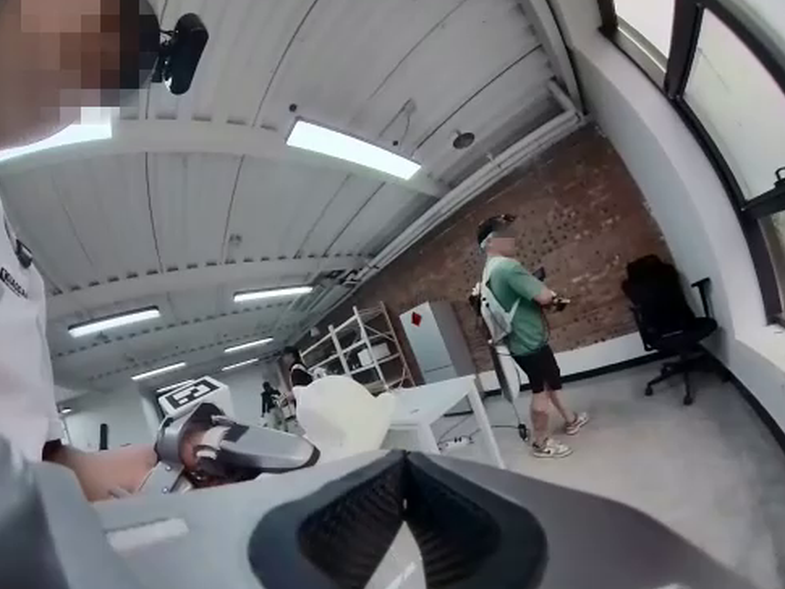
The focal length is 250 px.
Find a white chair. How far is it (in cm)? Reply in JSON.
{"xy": [339, 411], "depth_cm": 19.4}
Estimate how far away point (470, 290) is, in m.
3.106
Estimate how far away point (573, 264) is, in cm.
221.0
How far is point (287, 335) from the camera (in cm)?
566.6
